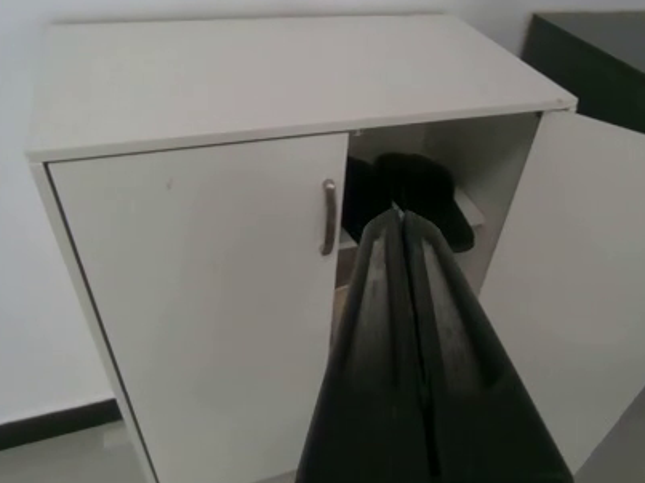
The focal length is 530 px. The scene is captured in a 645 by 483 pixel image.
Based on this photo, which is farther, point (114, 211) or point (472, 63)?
point (472, 63)

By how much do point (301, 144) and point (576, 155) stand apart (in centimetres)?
32.3

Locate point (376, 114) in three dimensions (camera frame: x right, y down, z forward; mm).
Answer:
(51, -118, 484)

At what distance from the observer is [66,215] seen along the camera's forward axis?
1.434ft

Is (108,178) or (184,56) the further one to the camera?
(184,56)

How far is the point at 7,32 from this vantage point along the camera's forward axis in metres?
0.627

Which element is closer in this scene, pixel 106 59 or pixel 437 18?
pixel 106 59

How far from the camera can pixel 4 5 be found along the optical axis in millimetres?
611

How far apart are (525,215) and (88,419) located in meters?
0.917

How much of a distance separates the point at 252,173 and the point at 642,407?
1.224 metres

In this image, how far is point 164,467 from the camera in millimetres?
734

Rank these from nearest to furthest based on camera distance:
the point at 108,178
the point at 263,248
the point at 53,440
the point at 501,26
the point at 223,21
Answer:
the point at 108,178, the point at 263,248, the point at 223,21, the point at 501,26, the point at 53,440

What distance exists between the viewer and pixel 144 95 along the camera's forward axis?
1.589ft

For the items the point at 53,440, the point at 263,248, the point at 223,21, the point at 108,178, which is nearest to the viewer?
the point at 108,178

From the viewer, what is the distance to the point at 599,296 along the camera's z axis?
66.1 cm

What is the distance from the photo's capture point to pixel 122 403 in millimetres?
603

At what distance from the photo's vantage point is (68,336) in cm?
92.6

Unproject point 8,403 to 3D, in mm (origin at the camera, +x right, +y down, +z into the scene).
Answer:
(-569, 296, 984)

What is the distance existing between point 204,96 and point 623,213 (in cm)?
47.6

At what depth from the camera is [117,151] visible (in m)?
0.419

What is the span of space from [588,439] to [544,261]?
379mm

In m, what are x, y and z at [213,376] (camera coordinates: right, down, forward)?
(-0.130, 0.164, 0.641)

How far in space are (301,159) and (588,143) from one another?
12.74 inches
